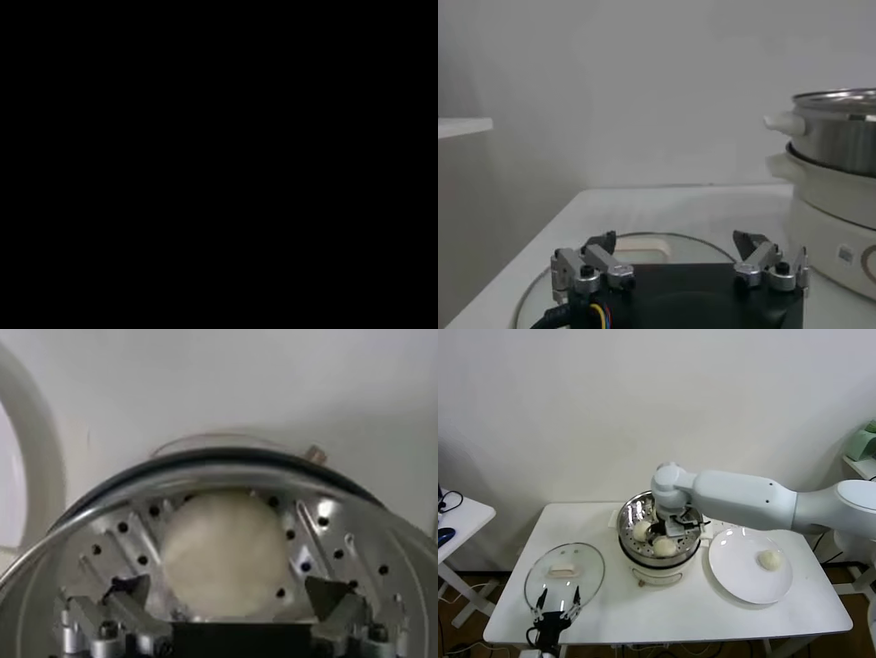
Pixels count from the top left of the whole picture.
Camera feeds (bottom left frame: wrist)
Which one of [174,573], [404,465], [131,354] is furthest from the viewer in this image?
[404,465]

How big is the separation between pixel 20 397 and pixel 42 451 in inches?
2.13

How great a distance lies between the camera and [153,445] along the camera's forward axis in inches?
15.36

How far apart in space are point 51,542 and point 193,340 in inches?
9.64

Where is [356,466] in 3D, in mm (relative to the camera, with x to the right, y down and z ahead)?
(136, -26, 405)

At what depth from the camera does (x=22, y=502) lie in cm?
37.1

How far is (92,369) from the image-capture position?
1.215 feet

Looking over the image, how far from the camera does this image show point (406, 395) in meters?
0.39

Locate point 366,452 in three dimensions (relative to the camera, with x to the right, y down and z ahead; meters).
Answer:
(0.145, -0.040, 0.402)

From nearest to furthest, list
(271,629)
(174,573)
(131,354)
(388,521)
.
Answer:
(271,629) < (388,521) < (174,573) < (131,354)

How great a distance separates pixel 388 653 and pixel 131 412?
12.00 inches

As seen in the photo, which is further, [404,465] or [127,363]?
[404,465]

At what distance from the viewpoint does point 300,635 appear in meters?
0.16

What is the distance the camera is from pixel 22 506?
0.37m

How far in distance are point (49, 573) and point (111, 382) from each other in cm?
19.1

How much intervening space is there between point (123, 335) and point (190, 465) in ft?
0.72

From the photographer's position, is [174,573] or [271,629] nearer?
[271,629]

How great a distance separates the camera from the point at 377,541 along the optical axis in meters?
0.27

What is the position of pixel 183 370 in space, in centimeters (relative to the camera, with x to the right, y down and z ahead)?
(-3.3, -11.4, 37.5)

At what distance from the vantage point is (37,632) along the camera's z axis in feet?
0.90

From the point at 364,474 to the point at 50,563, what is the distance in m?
0.30

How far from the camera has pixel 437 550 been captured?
0.628 feet
